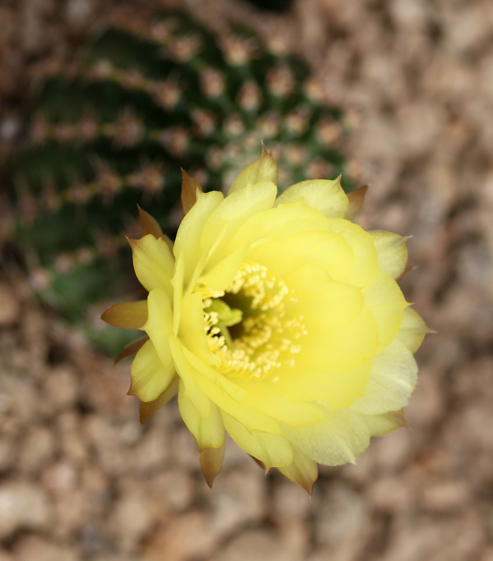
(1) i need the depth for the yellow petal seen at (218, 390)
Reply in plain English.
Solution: Close to 21cm.
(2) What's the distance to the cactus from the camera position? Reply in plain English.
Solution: The depth is 28cm.
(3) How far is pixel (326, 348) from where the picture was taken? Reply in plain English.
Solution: It's 23cm away.
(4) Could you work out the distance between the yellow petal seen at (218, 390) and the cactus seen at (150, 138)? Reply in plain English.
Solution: It comes to 10cm.
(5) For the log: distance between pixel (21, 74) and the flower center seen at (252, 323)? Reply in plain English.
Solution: It comes to 18cm.
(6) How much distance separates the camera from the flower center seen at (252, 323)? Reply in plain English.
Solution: The depth is 25cm.
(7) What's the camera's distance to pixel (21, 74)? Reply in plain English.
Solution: It's about 37cm away.
